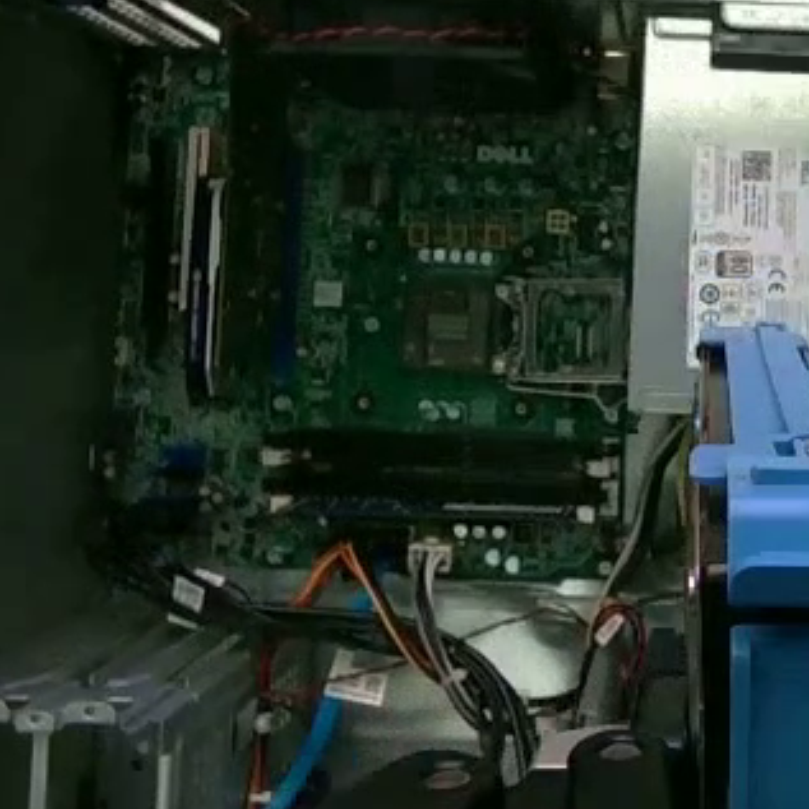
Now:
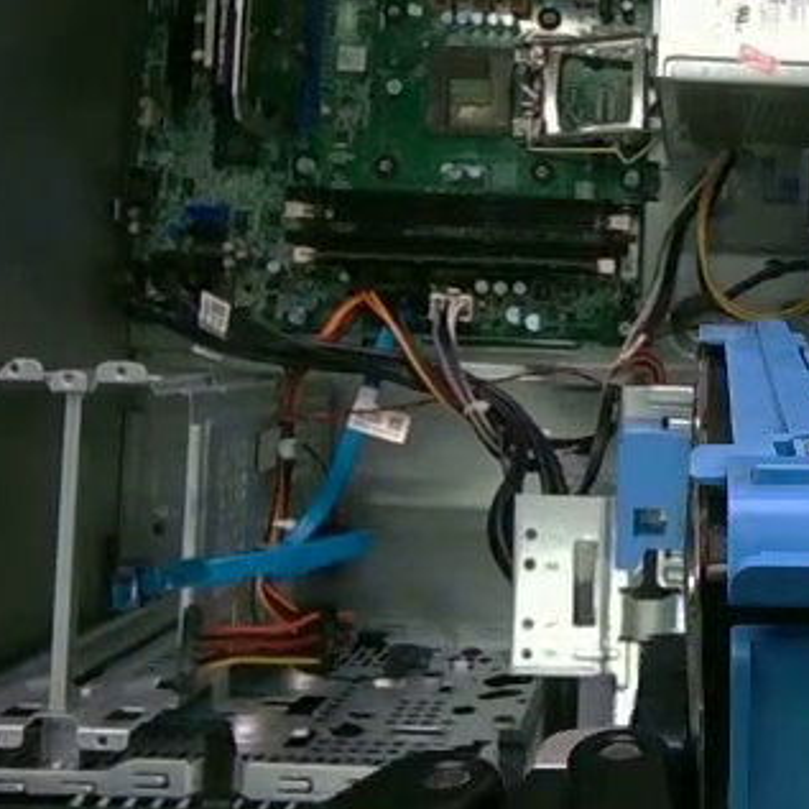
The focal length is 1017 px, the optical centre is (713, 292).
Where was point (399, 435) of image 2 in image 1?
[377, 697]
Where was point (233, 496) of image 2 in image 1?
[206, 796]
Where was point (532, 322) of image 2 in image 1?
[511, 565]
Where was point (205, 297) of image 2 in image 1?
[179, 579]
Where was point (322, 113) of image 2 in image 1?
[299, 354]
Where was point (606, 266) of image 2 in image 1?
[585, 514]
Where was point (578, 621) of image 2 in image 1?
out of view
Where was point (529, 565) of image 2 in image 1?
out of view
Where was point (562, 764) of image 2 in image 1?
on the gripper
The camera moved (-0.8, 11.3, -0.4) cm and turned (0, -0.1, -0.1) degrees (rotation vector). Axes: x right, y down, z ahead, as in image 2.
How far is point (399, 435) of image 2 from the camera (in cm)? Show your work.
Match in image 1: (377, 697)
Lens distortion: small
Without the rotation = (377, 697) rotated by (0, 0.1, 0.1) degrees = (378, 696)
Parallax in y = 696 - 435 = 261 px
Pixels from centre = 696 - 292 = 404 px
Depth = (focal length * move down - pixels from centre * move ahead) / parallax = (1017 * 11.3 - 404 * (-0.4)) / 261 = (11492.1 - (-161.6)) / 261 = 11653.7 / 261 = 44.7 cm
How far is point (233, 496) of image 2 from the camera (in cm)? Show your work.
Match in image 1: (206, 796)
Lens distortion: too large to triangulate
Depth ~ 38.4 cm
